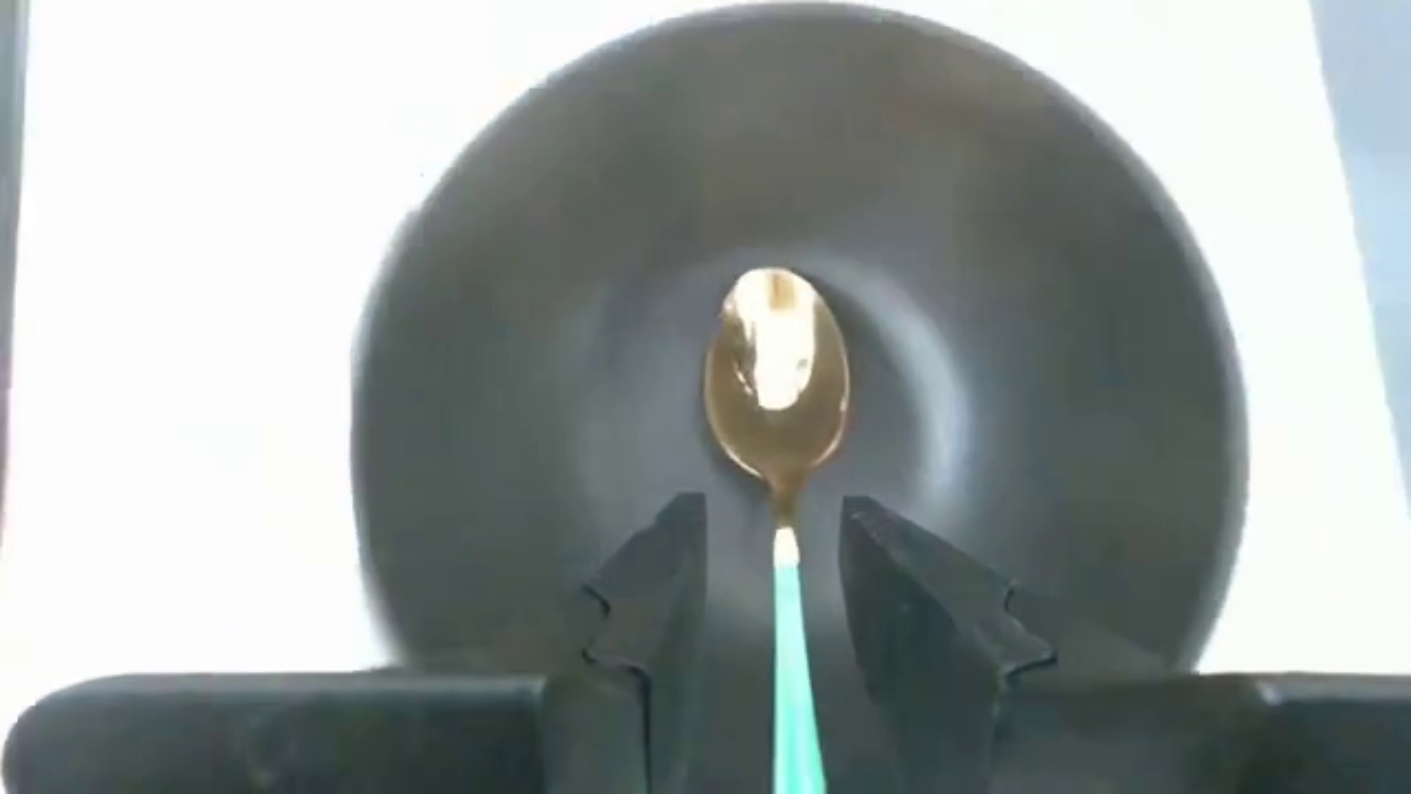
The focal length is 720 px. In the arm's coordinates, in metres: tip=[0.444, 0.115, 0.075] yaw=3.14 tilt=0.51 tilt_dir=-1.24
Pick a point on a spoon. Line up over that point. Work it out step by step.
Spoon: at (801, 431)
Where the gripper would land: (798, 509)
Error right in the picture ≈ 0.002 m
Error up in the picture ≈ 0.017 m
Picture right, in the arm's axes = (cos(yaw), sin(yaw)) = (cos(3.14), sin(3.14)) = (-1.000, 0.002)
Picture up, in the arm's axes = (-sin(yaw), cos(yaw)) = (-0.002, -1.000)
Move = error right × picture right + error up × picture up = 0.002 × (-1.000, 0.002) + 0.017 × (-0.002, -1.000) = (-0.002, -0.017) m
Goal = tip + move = (0.444, 0.115) + (-0.002, -0.017) = (0.442, 0.098) m
Distance to move = √((-0.002)² + (-0.017)²) = 0.017 m
Lined up before the move (within 0.02 m)? 0.017 < 0.02, so yes
